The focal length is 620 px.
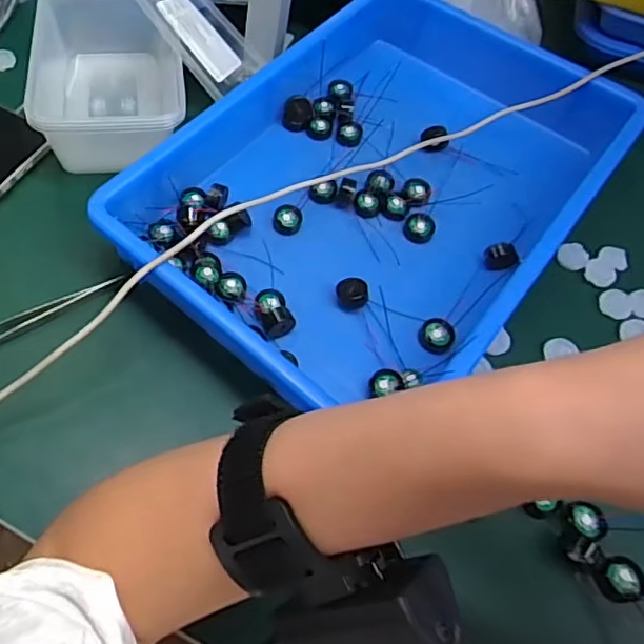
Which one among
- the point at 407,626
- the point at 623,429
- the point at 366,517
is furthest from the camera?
the point at 407,626

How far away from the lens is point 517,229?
476mm

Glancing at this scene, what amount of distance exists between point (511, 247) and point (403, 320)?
0.319 ft

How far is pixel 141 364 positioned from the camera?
1.308 ft

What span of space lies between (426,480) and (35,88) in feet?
1.236

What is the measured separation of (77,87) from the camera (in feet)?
1.605

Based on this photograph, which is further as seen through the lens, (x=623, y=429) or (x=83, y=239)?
(x=83, y=239)

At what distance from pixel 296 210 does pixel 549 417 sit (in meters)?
0.315

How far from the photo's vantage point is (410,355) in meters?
0.424

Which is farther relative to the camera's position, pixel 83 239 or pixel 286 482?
pixel 83 239

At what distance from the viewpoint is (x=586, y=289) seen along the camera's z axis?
496mm

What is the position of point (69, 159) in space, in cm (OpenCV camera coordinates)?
(-19.4, -12.4, 44.1)

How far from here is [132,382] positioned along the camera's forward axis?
15.72 inches

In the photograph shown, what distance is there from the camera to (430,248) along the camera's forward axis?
0.470m

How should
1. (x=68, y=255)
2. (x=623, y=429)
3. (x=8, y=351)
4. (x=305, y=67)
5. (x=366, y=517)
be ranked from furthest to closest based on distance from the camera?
(x=305, y=67)
(x=68, y=255)
(x=8, y=351)
(x=366, y=517)
(x=623, y=429)

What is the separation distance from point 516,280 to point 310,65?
233 millimetres

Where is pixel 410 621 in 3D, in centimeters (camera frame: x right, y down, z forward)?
(2.7, 9.7, 23.4)

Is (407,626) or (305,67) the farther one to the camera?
(305,67)

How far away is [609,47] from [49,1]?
0.508 meters

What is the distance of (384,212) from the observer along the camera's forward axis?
478mm

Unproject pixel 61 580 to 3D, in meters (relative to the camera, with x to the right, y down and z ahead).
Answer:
(-0.102, 0.099, 0.247)

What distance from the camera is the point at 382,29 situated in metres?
0.557

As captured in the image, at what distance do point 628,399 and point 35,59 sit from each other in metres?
0.438
